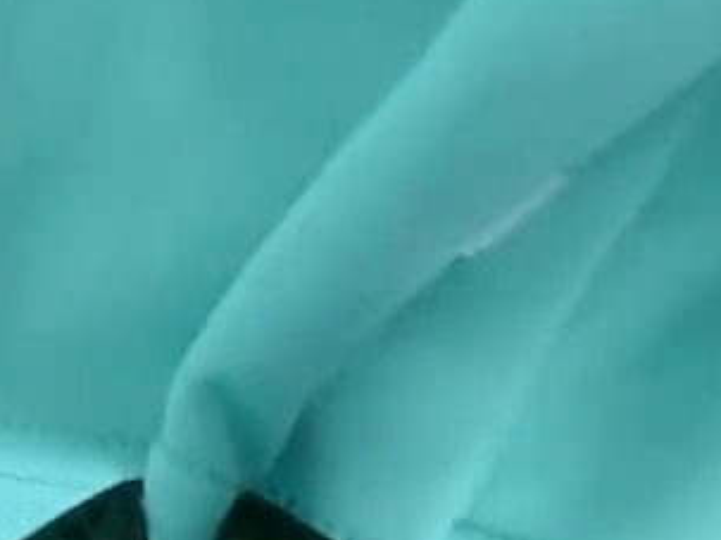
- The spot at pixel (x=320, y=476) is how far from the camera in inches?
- About 5.1 in.
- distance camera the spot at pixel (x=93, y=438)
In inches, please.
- The depth is 5.1 in.
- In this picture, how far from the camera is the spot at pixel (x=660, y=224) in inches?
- I'd estimate 4.9 in.
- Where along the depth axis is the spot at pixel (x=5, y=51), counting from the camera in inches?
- About 4.7 in from the camera.
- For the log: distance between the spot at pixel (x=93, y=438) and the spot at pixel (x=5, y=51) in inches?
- The distance is about 1.9 in.
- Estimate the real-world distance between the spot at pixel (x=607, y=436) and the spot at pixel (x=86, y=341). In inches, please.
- Roughly 2.5 in.
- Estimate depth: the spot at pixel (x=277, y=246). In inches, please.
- About 4.8 in from the camera.
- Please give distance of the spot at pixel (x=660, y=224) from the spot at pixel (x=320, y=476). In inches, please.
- Estimated: 1.9 in.
